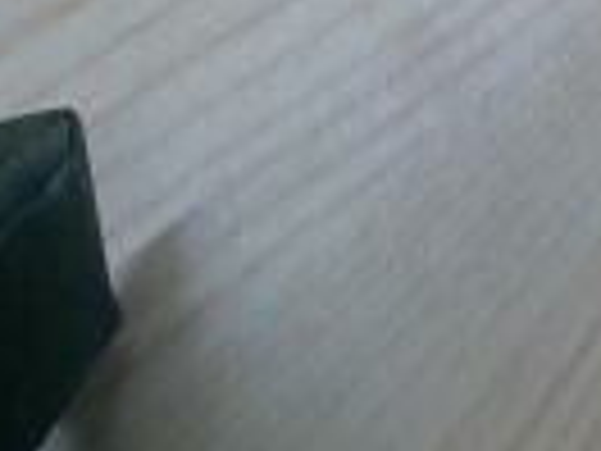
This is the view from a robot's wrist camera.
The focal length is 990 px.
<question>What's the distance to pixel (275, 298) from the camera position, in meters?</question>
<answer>Roughly 0.10 m</answer>
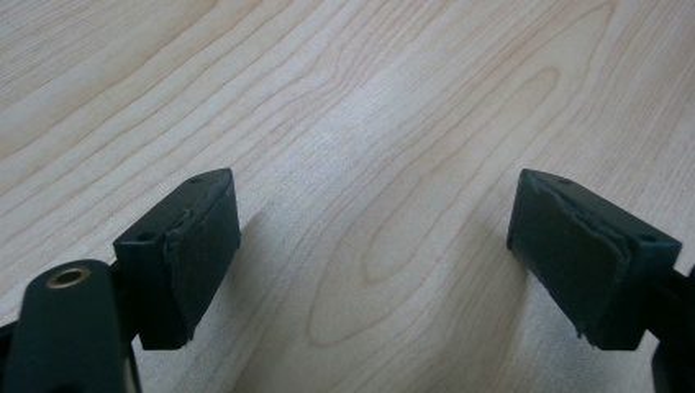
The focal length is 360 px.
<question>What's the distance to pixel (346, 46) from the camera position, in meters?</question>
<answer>Roughly 0.14 m</answer>
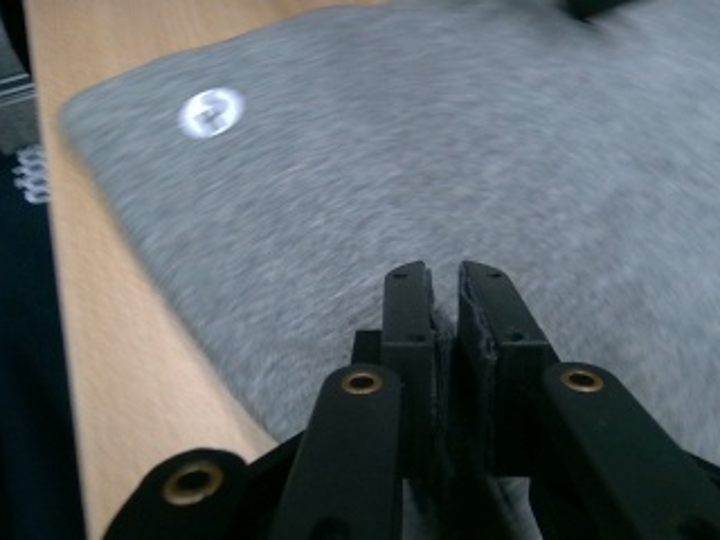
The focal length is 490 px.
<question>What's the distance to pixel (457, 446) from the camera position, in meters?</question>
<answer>Roughly 0.09 m</answer>
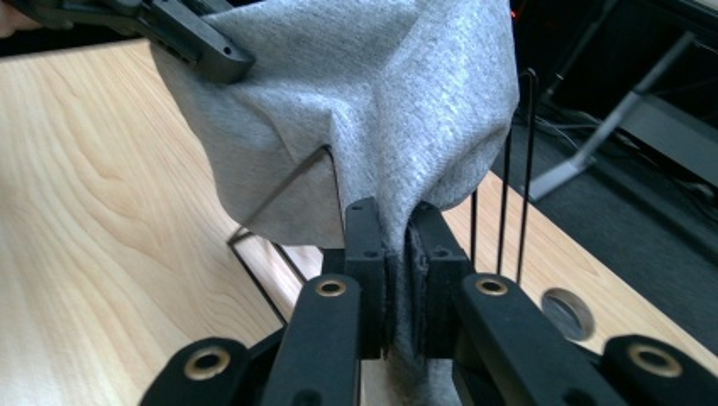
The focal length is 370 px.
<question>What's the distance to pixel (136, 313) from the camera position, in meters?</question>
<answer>Roughly 0.26 m</answer>
